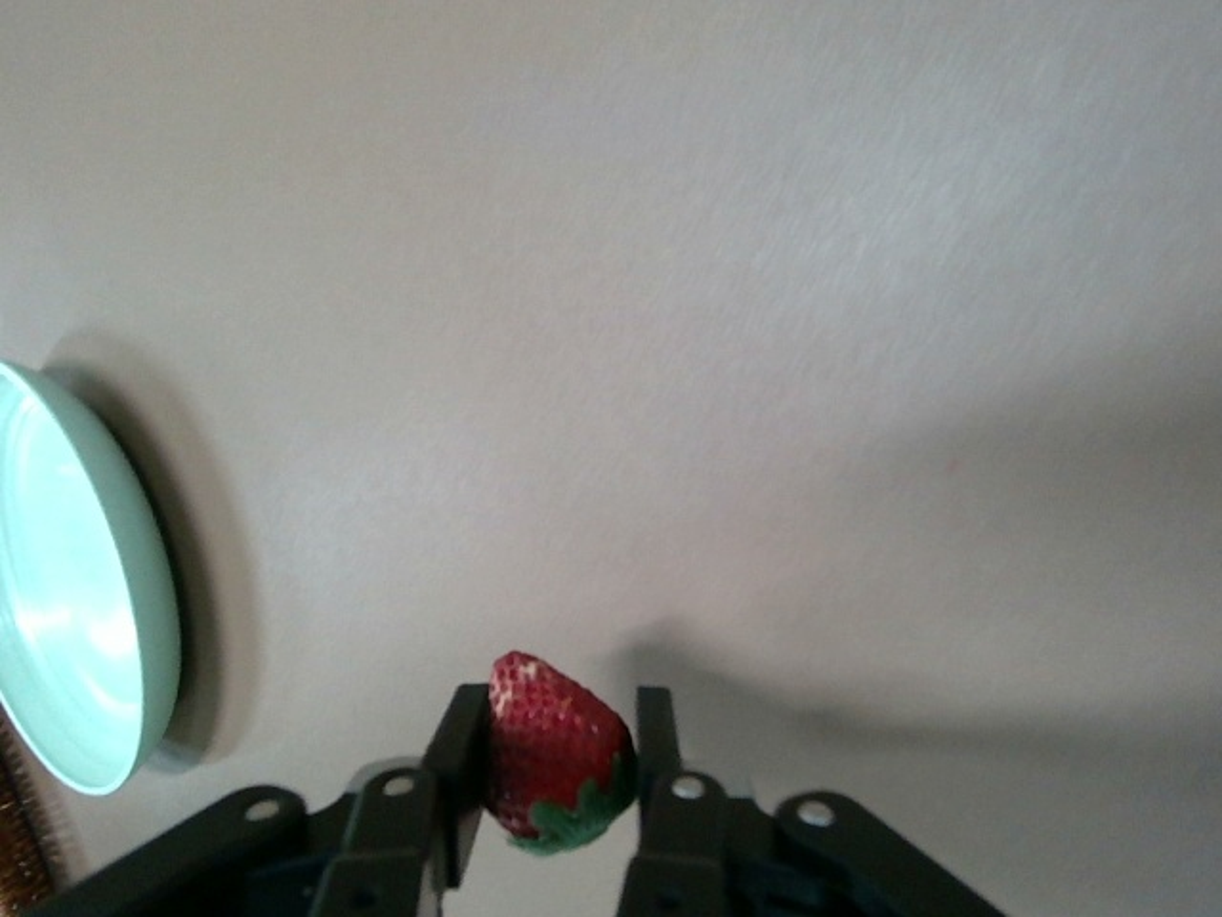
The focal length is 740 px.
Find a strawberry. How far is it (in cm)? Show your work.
Position in the image: (562, 774)
Endpoints: (558, 851), (564, 676)
Size in the image = sqrt((564 - 558)^2 + (851 - 676)^2) = 175 px
Real size ≈ 3.1 cm
Distance = focal length * real size / size in the image = 740 * 3.1 / 175 = 13.1 cm
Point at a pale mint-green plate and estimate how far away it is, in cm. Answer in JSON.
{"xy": [90, 654], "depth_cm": 34.2}
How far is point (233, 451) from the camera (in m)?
0.26
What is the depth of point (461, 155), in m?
0.18
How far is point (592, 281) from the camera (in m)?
0.17
